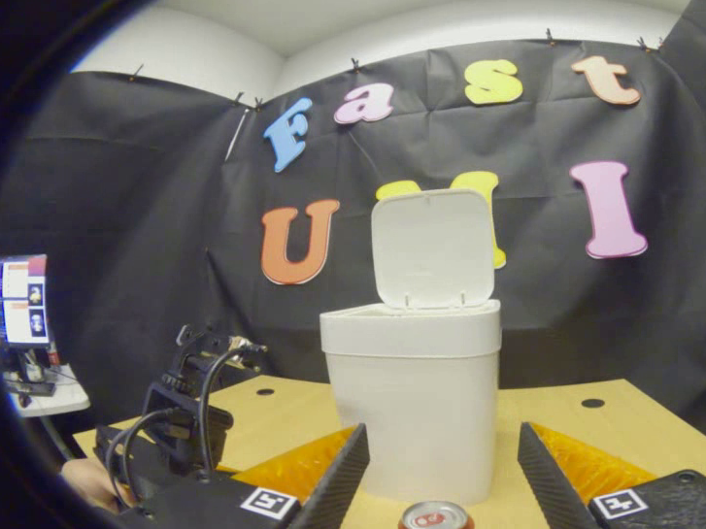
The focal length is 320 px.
Quick one: how much further out is the wooden desk seen at x=561, y=420 than point x=299, y=494? (in m) Roughly is fine. Tell me briefly.
I'd say 0.34m.
Quick one: how much further out is point x=607, y=392 than point x=353, y=359? (in m) Roughly is fine. Tell me briefly.
I'd say 0.15m.
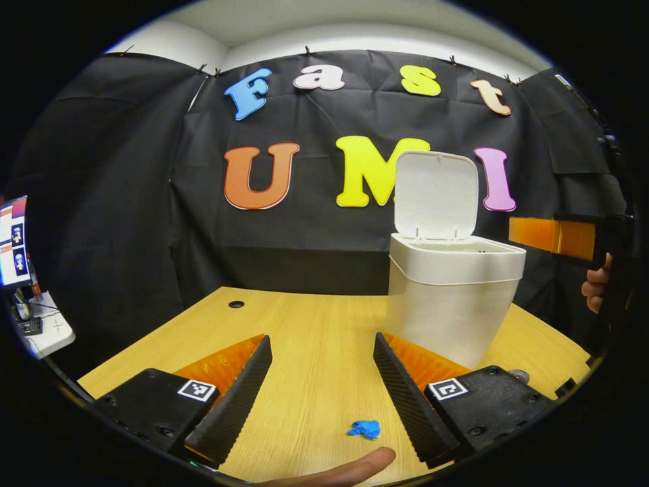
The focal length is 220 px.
Quick one: how much further out is point x=351, y=191 than the wooden bench seen at x=316, y=352? (in m) Roughly is fine. Tell me briefly.
I'd say 0.30m.
